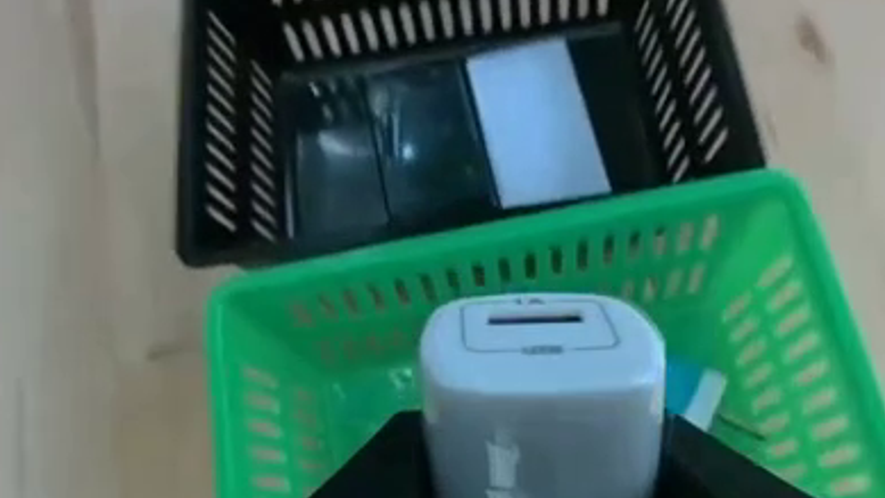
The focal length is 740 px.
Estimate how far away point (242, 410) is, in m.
0.182
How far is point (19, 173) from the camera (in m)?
0.272
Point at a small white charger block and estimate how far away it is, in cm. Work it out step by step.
Location: (542, 451)
Edge pixels: (431, 463), (658, 463)
Size in pixels = 658 − 431 = 227 px
Actual size ≈ 2.7 cm
Depth = focal length × actual size / size in pixels = 740 × 2.7 / 227 = 8.8 cm
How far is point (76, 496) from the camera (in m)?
0.230
